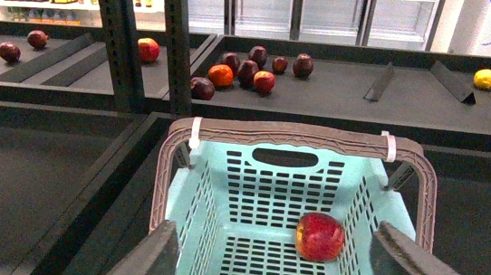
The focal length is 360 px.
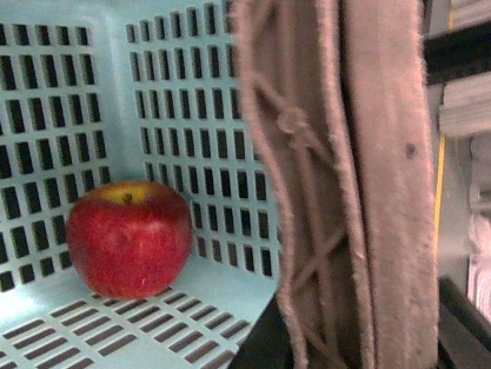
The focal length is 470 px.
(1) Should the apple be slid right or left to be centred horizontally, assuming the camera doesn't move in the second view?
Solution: right
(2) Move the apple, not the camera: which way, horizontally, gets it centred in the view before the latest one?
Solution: left
